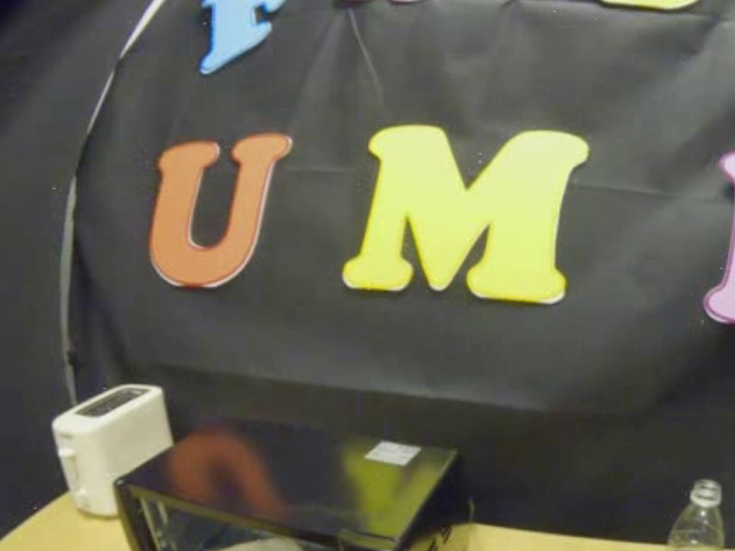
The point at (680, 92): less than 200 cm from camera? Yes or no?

Yes

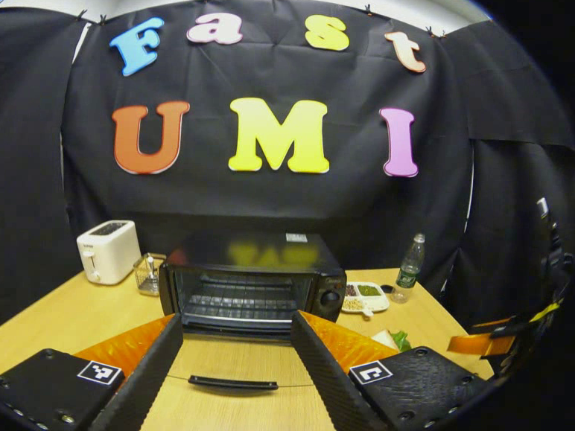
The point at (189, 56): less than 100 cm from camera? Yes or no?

Yes

